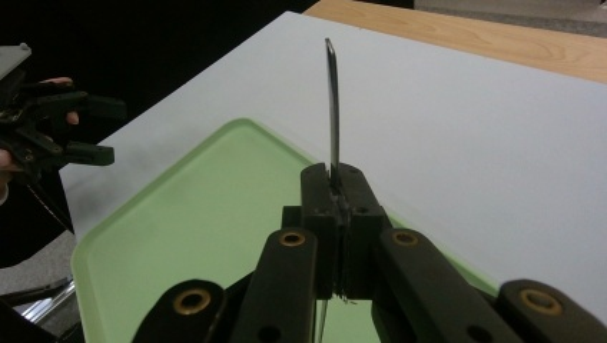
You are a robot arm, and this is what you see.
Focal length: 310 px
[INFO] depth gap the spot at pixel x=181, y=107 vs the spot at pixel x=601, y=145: 10.3 in.
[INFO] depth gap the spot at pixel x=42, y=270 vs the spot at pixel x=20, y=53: 42.7 in.
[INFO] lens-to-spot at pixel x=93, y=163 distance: 12.7 in.
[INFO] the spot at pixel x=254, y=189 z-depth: 13.6 in.
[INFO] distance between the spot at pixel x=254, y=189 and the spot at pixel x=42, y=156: 8.2 in.
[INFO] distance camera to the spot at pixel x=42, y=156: 11.9 in.
